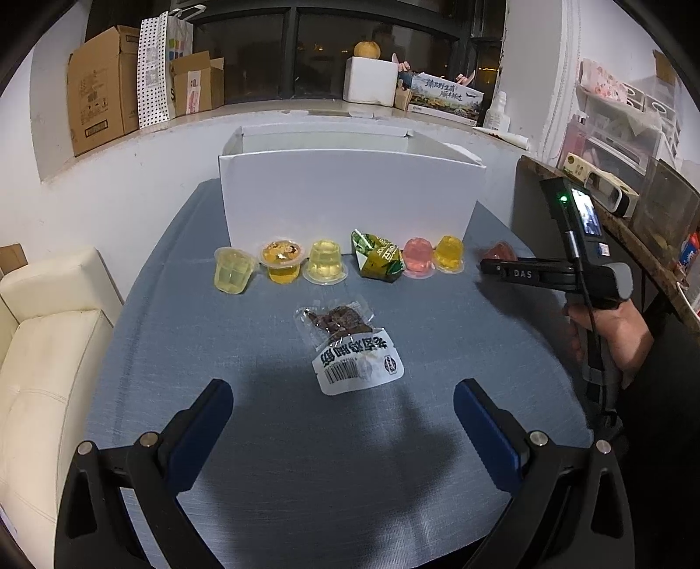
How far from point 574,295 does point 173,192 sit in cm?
71.9

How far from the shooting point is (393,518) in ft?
0.406

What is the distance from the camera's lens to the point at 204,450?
0.074 metres

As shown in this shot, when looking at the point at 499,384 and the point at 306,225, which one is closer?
the point at 499,384

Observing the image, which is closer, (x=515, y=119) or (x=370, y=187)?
(x=370, y=187)

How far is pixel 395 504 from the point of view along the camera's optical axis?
0.131 m

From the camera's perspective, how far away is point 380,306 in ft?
0.822

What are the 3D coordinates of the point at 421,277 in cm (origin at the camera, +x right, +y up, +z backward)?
(8.3, 2.8, -28.6)

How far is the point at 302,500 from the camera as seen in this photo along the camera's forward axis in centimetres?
13.0

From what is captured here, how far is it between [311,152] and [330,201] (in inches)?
2.13

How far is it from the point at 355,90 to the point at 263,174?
30.81 inches

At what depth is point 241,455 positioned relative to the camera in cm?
14.5

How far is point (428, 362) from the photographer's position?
210mm

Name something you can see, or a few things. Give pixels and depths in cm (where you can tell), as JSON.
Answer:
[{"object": "pink cup", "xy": [418, 256], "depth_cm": 27.7}, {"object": "orange cup", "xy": [282, 261], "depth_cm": 24.0}, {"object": "green packet", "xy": [376, 258], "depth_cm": 25.6}, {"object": "pale yellow cup", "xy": [232, 274], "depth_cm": 23.0}, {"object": "open white box", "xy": [350, 197], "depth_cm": 24.9}, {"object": "dark shelf", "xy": [613, 228]}]

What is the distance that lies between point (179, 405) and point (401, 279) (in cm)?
24.0

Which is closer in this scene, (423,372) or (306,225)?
(423,372)

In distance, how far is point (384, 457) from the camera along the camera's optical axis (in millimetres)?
154

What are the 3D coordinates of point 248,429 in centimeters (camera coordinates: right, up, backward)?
(-6.5, -8.5, -15.9)
